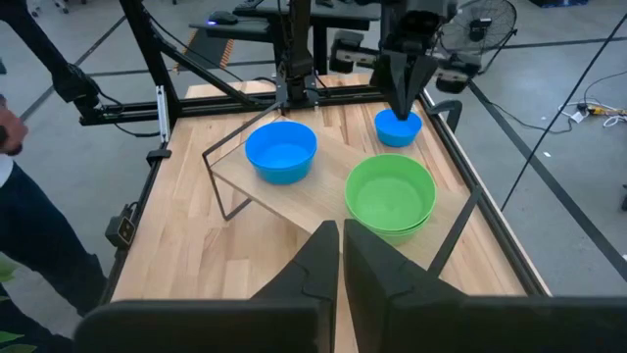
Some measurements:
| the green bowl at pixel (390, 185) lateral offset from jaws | 4.2 inches right |
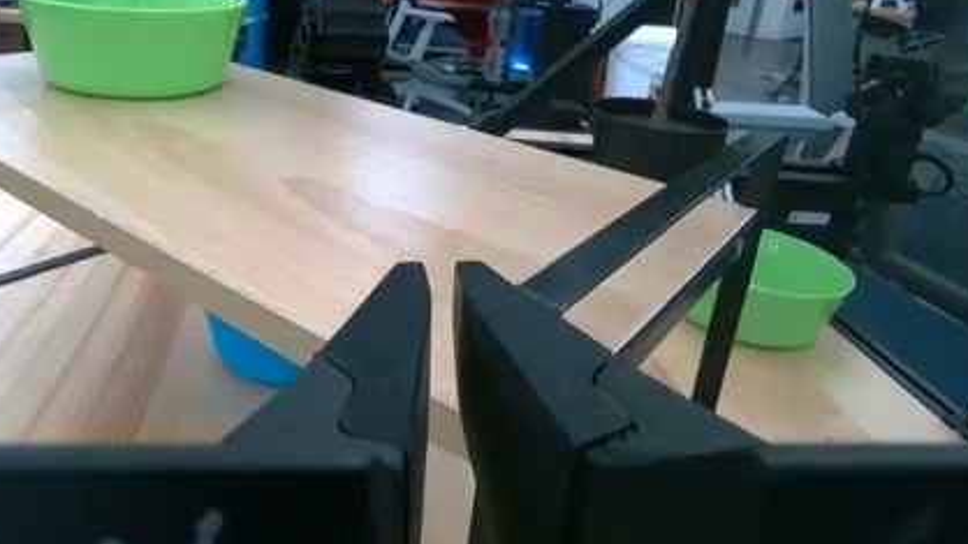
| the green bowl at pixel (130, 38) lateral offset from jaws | 5.1 inches left |
